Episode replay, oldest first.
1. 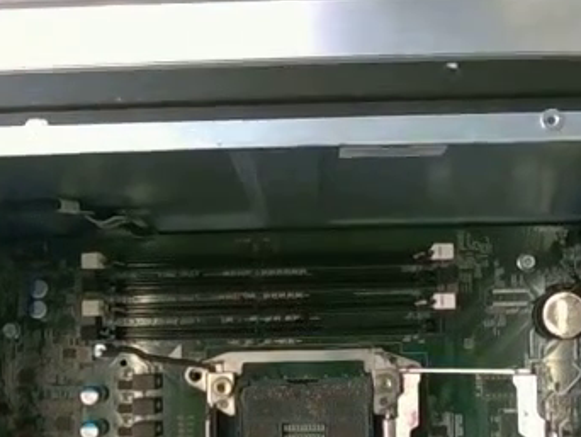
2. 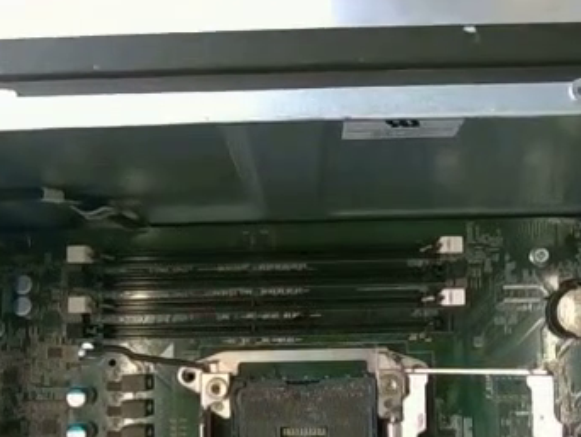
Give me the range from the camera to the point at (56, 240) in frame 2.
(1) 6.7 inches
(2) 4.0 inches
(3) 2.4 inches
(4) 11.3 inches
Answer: (4) 11.3 inches
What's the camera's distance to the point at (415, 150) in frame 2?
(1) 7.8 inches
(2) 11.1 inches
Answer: (1) 7.8 inches
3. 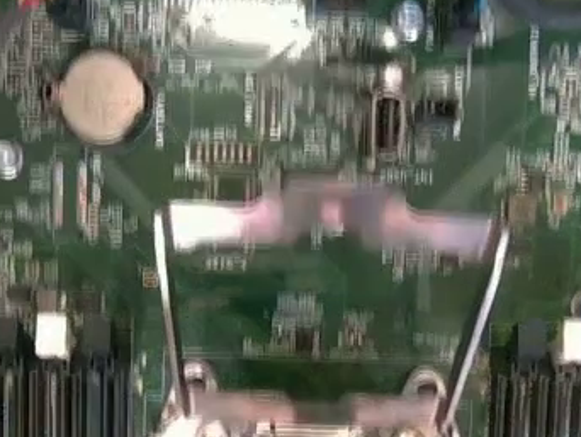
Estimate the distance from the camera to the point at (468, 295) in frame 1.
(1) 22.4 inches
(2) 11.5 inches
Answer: (2) 11.5 inches
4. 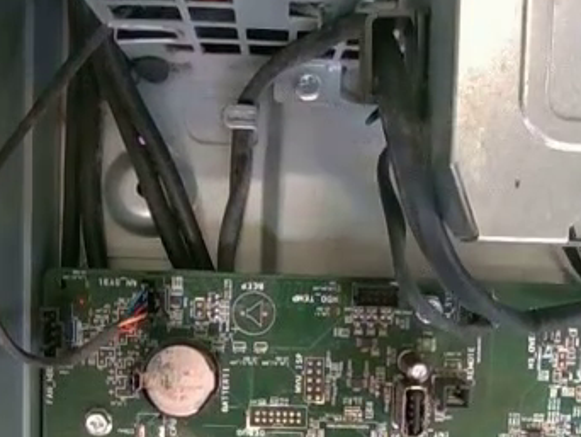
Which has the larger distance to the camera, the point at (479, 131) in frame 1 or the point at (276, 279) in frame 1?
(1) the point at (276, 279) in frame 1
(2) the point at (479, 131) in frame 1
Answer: (1) the point at (276, 279) in frame 1
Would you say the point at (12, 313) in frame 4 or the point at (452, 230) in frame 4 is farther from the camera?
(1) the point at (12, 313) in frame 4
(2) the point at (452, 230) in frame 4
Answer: (1) the point at (12, 313) in frame 4
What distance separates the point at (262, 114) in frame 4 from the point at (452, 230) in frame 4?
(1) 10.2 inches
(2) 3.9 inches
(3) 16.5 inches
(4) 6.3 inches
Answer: (2) 3.9 inches
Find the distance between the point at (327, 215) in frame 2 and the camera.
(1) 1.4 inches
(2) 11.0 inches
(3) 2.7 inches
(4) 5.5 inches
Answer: (2) 11.0 inches
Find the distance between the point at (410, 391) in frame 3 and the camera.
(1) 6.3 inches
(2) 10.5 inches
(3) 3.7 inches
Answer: (1) 6.3 inches
